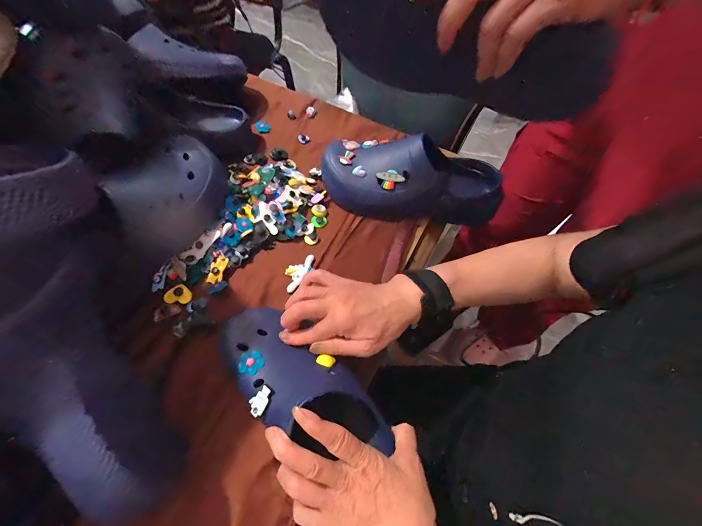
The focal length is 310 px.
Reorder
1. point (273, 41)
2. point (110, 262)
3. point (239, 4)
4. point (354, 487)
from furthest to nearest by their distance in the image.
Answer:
point (273, 41), point (239, 4), point (110, 262), point (354, 487)

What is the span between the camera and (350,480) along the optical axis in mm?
265

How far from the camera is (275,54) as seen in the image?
3.598 ft

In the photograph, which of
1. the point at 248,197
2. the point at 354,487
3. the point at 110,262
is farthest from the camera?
the point at 248,197

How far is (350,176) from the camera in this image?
18.98 inches

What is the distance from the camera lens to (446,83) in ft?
1.065

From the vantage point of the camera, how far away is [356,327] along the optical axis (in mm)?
308

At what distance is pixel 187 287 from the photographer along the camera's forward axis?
41.0 centimetres

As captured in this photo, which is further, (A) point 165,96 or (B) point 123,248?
(A) point 165,96

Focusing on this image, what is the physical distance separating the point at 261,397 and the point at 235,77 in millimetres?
542

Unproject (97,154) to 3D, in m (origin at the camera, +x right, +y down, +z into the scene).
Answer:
(-0.308, -0.132, 0.377)

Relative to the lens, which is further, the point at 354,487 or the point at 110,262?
the point at 110,262

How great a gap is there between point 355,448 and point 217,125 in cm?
53.0

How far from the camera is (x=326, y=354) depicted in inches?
12.95

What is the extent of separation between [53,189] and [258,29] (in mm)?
989

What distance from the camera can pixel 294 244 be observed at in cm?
46.9

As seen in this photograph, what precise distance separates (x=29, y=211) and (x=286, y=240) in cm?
28.0

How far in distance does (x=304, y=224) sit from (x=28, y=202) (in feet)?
1.007

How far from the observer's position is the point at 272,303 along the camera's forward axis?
1.359 feet

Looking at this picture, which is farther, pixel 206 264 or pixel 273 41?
pixel 273 41

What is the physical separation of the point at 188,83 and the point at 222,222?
0.253 m

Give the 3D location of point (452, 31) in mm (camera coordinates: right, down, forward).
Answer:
(87, -199, 267)

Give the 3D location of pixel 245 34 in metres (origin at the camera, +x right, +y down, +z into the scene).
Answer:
(-0.349, -0.761, 1.031)
